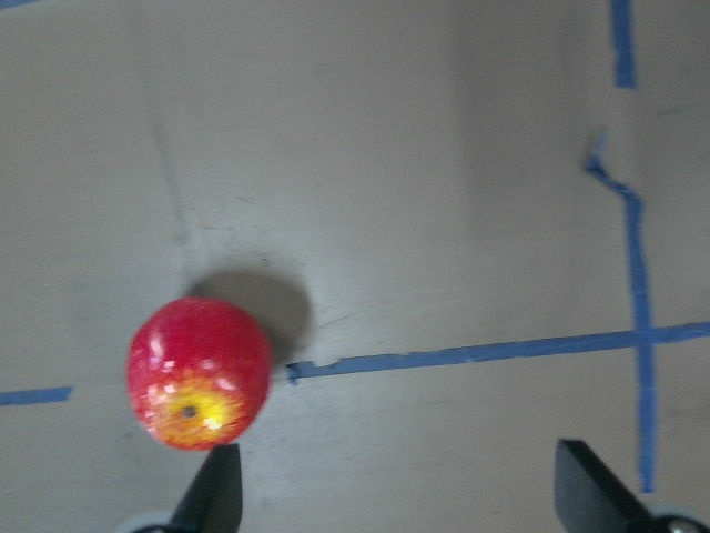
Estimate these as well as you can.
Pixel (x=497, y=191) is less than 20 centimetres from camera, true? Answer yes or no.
no
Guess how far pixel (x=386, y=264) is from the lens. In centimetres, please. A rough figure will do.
29 centimetres
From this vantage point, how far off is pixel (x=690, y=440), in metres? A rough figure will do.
0.30 metres
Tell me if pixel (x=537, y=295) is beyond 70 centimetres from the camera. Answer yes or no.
no
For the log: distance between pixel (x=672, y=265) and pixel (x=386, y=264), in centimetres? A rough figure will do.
15 centimetres
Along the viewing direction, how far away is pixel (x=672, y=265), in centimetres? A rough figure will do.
28 centimetres
